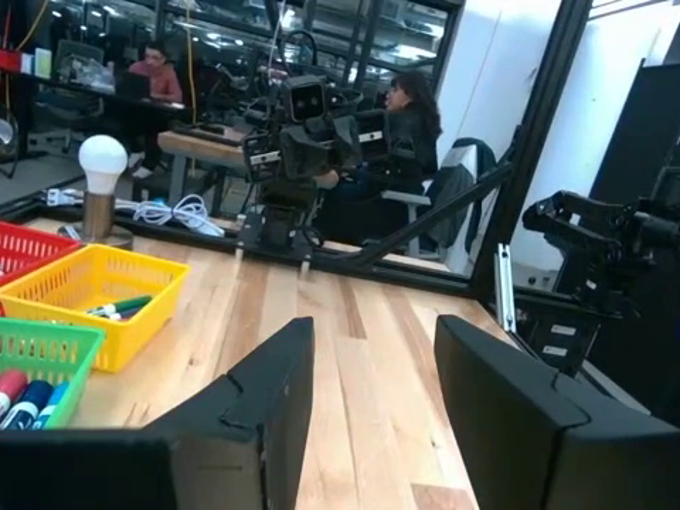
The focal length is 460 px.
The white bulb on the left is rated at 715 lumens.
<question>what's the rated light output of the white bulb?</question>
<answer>The white bulb is rated at 715 lumens.</answer>
<question>Camera distance of the yellow bin at (114,306) (m)? Digits only.</question>
<answer>0.46</answer>
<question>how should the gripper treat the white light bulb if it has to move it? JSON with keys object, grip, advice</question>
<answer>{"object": "white light bulb", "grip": "gentle", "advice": "hold it by the base and avoid squeezing or knocking the bulb"}</answer>
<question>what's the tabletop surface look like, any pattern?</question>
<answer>It has a wood grain pattern made of strips in lighter and darker tan shades.</answer>
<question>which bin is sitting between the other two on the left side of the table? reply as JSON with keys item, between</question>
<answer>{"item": "yellow bin", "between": ["red bin", "green bin"]}</answer>
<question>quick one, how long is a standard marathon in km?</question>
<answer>A standard marathon is about 42.2 km long.</answer>
